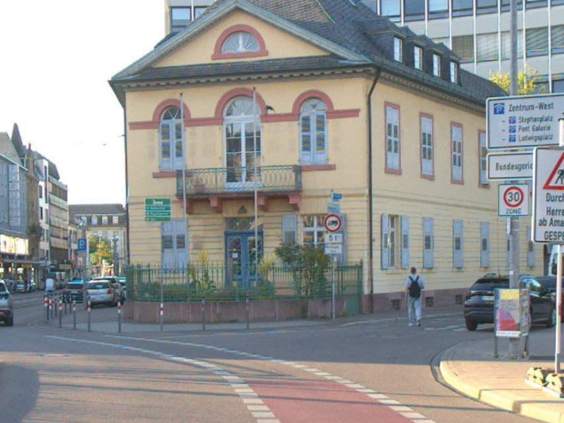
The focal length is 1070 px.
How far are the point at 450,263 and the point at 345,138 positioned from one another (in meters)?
9.89

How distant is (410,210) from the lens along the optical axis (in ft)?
144

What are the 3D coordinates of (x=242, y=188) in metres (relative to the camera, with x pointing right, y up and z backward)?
(-1.52, 0.83, -41.61)

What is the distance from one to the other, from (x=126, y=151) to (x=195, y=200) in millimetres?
3927

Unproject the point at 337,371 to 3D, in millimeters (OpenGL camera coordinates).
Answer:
(1008, -2780, -19467)

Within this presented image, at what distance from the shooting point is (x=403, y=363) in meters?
20.8

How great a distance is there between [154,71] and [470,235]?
16.9 meters

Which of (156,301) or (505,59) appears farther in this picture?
(505,59)

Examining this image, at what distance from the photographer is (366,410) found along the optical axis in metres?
13.8

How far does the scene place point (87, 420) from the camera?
39.8 feet

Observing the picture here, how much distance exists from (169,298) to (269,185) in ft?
24.7

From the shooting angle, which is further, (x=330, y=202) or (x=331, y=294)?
(x=330, y=202)

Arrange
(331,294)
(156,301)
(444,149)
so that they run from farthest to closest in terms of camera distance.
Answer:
(444,149), (331,294), (156,301)

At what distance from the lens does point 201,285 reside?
41.5 meters

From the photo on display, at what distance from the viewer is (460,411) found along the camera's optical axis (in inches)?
545

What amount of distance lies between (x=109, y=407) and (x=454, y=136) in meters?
36.9

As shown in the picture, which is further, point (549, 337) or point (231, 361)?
point (549, 337)

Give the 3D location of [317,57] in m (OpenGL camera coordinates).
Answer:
(1.33, 5.53, -40.91)

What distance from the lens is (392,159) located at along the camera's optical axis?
140ft

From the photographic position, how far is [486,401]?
14.7 metres

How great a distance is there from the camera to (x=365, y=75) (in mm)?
40136

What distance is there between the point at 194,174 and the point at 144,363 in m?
21.7

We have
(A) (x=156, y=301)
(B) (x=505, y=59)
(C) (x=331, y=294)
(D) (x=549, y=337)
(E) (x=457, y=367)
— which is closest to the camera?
(E) (x=457, y=367)
